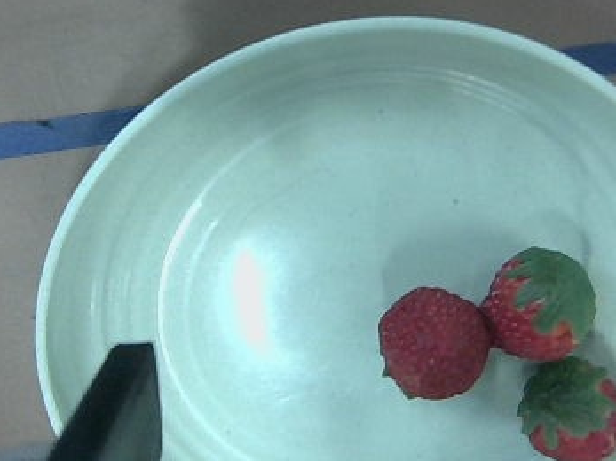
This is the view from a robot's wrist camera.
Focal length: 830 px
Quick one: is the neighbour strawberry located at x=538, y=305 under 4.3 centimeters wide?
yes
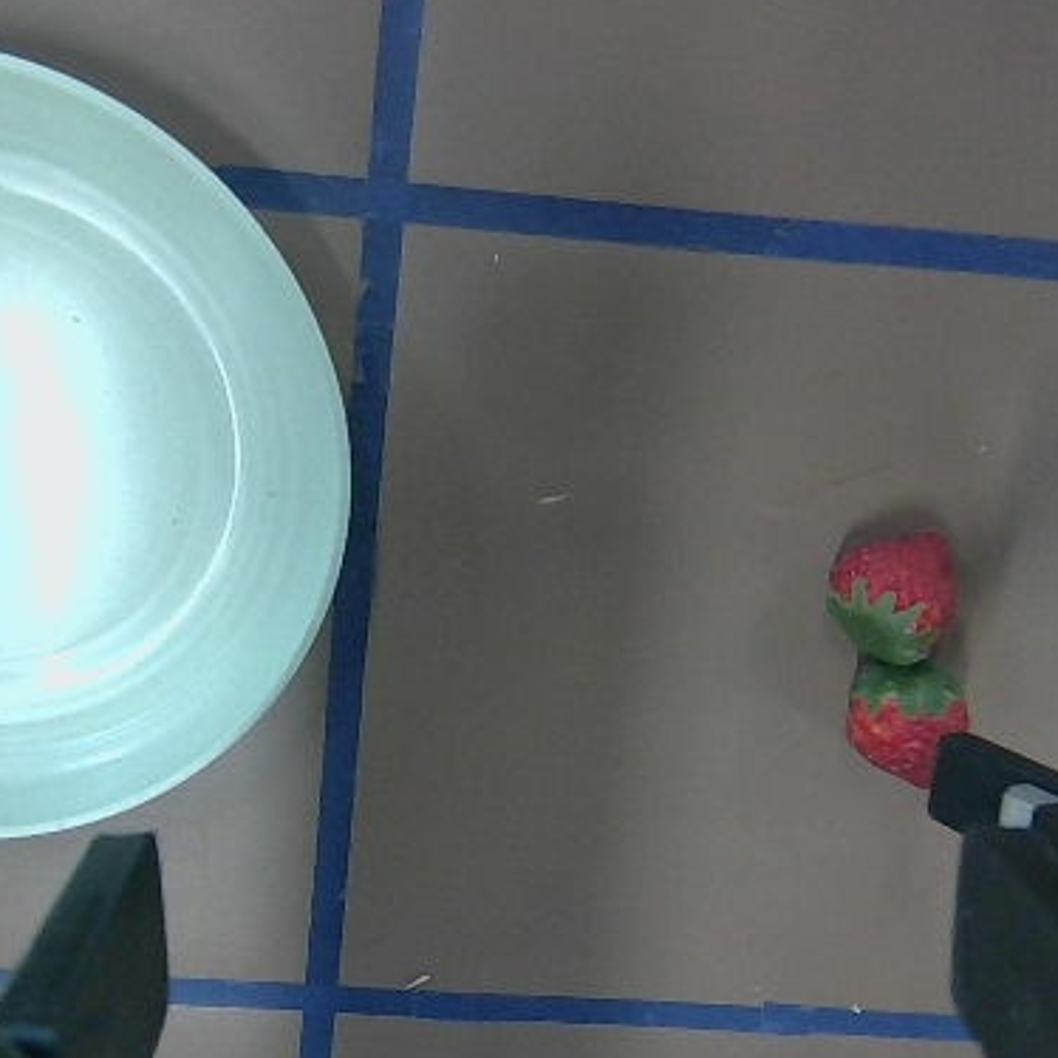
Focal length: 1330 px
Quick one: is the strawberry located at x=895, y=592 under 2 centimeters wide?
no
